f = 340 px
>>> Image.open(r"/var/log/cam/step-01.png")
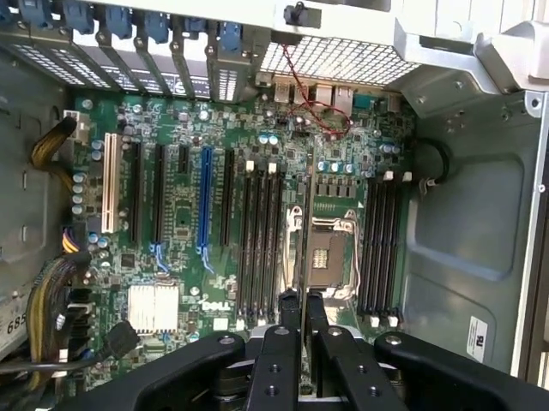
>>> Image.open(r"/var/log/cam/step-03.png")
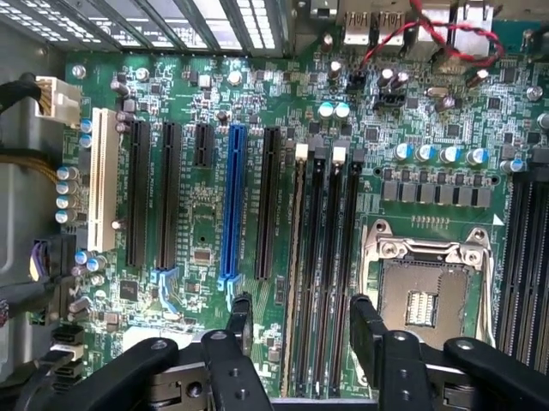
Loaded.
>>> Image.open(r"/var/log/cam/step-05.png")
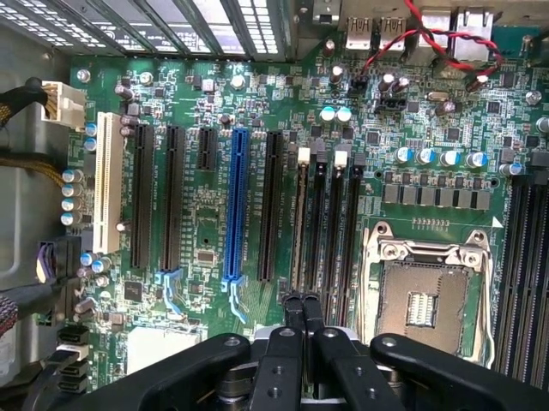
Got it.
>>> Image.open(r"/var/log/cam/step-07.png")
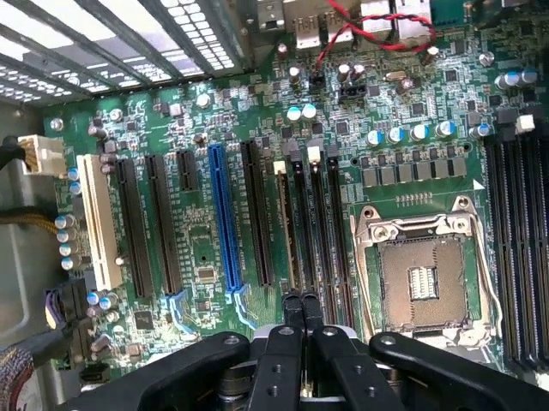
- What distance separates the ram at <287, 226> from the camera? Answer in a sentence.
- That's 8.2 in.
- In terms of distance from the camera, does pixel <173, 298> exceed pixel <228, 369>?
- yes
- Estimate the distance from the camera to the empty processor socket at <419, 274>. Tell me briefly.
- Looks like 8.1 in.
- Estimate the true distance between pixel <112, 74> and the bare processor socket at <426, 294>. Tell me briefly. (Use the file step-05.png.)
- approx 9.4 in
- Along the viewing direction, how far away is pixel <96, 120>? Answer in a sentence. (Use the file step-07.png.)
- The depth is 8.6 in.
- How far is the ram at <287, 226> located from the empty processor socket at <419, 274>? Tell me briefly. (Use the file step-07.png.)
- Around 3.4 in, point to point.
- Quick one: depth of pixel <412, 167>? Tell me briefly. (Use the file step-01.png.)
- Roughly 13.7 in from the viewpoint.
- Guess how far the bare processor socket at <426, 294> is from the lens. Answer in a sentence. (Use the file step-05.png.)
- The camera is 7.9 in from the bare processor socket at <426, 294>.
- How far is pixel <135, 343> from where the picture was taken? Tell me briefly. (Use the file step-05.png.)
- About 8.4 in from the camera.
